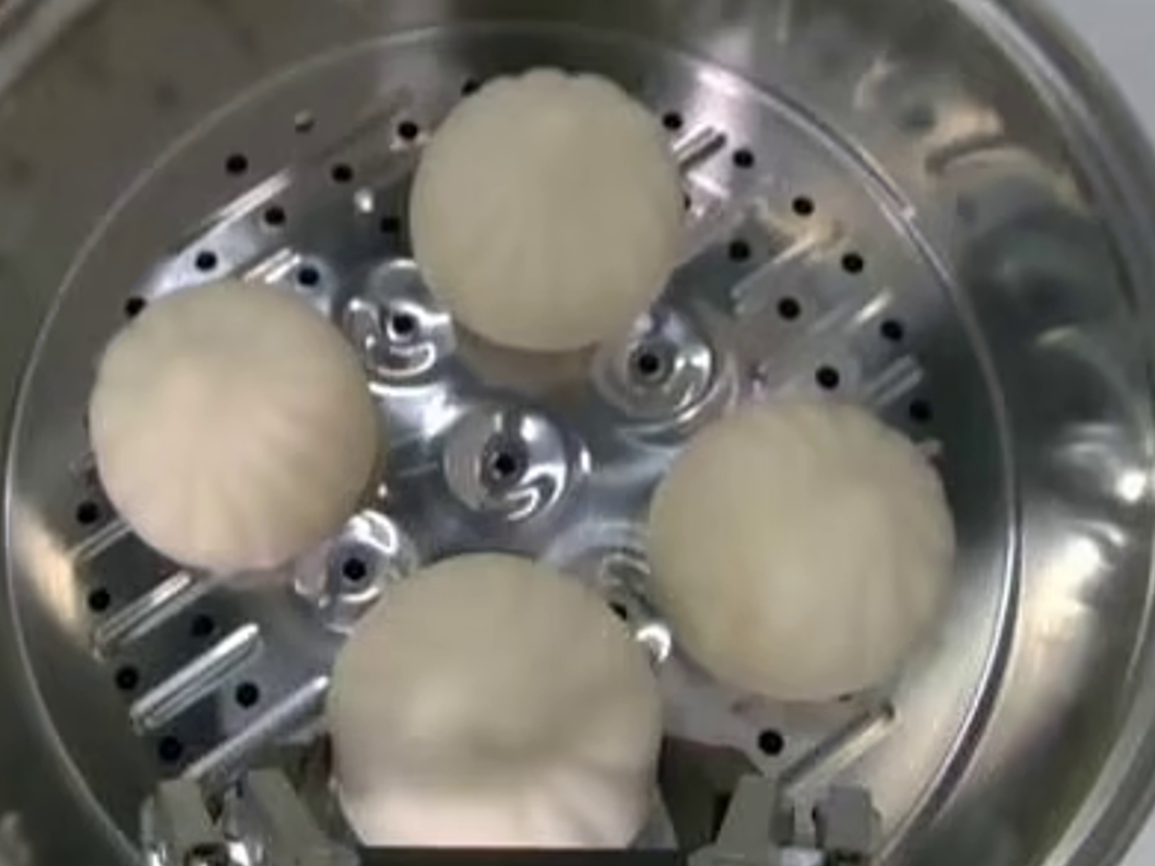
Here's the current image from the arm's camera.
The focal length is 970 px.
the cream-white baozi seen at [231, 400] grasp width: 7.2 cm
